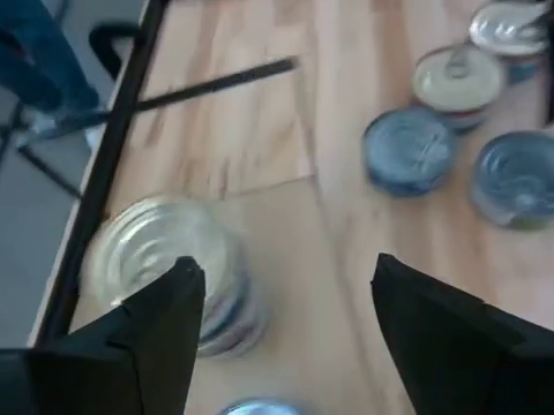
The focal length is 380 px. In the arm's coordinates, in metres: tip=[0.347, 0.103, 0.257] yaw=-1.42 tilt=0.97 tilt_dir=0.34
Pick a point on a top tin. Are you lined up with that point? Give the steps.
Top tin: at (453, 88)
Spot straight below the gripper: (341, 385)
Offset right in the picture: about 0.141 m
Offset up in the picture: about 0.252 m
Picture right, in the arm's axes = (cos(yaw), sin(yaw)) = (cos(-1.42), sin(-1.42)) = (0.150, -0.989)
Picture up, in the arm's axes = (-sin(yaw), cos(yaw)) = (0.989, 0.150)
Move = offset right * picture right + offset up * picture up = 0.141 * (0.150, -0.989) + 0.252 * (0.989, 0.150) = (0.270, -0.102) m
Goal = tip + move = (0.347, 0.103) + (0.270, -0.102) = (0.617, 0.001) m
Distance to move = sqrt(0.270^2 + (-0.102)^2) = 0.289 m
Lined up (within 0.02 m)? 0.289 >= 0.02, so no
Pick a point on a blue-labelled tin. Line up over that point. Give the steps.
Blue-labelled tin: at (409, 142)
Spot straight below the gripper: (341, 385)
Offset right in the picture: about 0.092 m
Offset up in the picture: about 0.207 m
Picture right, in the arm's axes = (cos(yaw), sin(yaw)) = (cos(-1.42), sin(-1.42)) = (0.150, -0.989)
Picture up, in the arm's axes = (-sin(yaw), cos(yaw)) = (0.989, 0.150)
Move = offset right * picture right + offset up * picture up = 0.092 * (0.150, -0.989) + 0.207 * (0.989, 0.150) = (0.219, -0.060) m
Goal = tip + move = (0.347, 0.103) + (0.219, -0.060) = (0.566, 0.043) m
Distance to move = sqrt(0.219^2 + (-0.060)^2) = 0.227 m
Lined up before the move (within 0.02 m)? 0.227 >= 0.02, so no
